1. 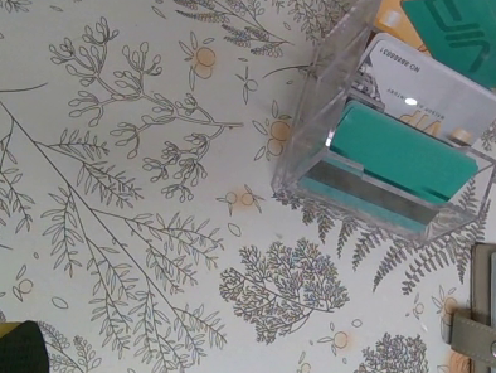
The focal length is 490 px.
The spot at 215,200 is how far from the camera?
That's 25.8 cm.

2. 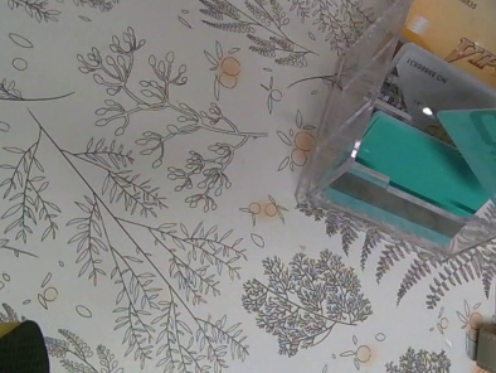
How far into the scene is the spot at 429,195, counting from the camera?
That's 26.3 cm.

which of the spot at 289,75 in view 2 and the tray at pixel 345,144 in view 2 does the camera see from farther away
The more distant is the spot at 289,75 in view 2.

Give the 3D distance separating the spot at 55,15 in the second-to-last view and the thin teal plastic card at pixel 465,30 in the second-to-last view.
Around 19.9 cm.

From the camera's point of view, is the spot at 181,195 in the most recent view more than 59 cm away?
No.

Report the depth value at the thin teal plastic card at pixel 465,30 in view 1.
Around 22.8 cm.

